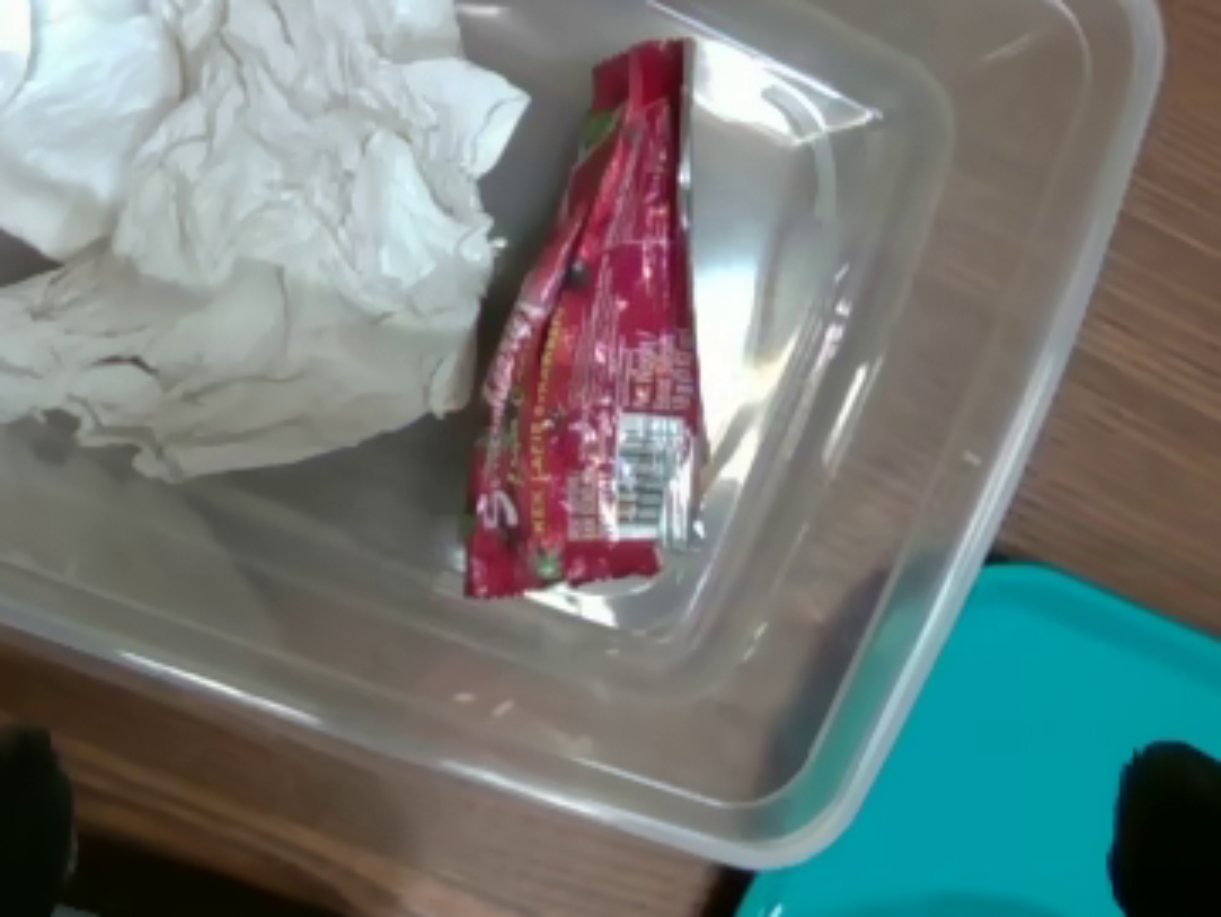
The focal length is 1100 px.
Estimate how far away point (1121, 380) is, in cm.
32.8
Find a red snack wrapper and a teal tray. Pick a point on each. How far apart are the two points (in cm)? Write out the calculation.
Red snack wrapper: at (586, 458), depth ~ 26.9 cm
Teal tray: at (955, 888), depth ~ 32.5 cm
Gap in the image plane ~ 17.1 cm
Depth gap = 32.5 - 26.9 = 5.6 cm
Distance = sqrt(gap in the image plane**2 + depth gap**2) = sqrt(17.1**2 + 5.6**2) = 18.0 cm
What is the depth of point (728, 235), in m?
0.304
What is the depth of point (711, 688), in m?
0.311
